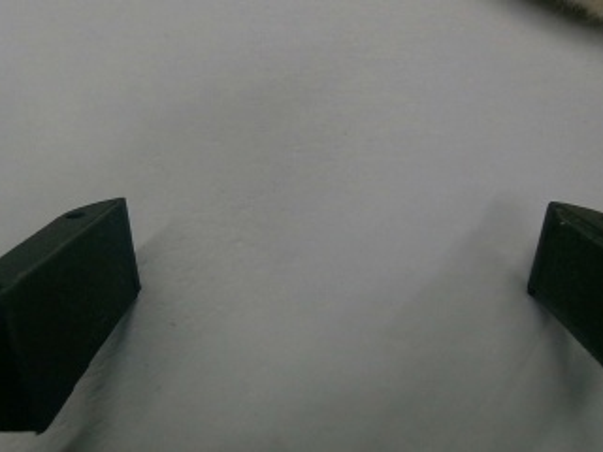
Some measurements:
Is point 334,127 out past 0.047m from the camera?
yes
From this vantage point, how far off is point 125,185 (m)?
0.108m
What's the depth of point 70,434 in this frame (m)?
0.084m
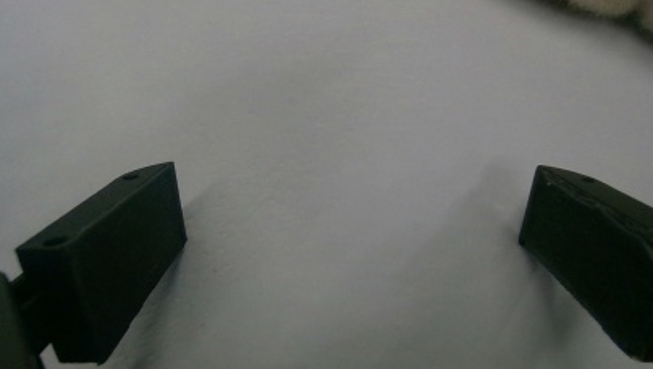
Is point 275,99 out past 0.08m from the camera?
yes
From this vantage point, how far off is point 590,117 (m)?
0.116m
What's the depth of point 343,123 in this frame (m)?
0.112m
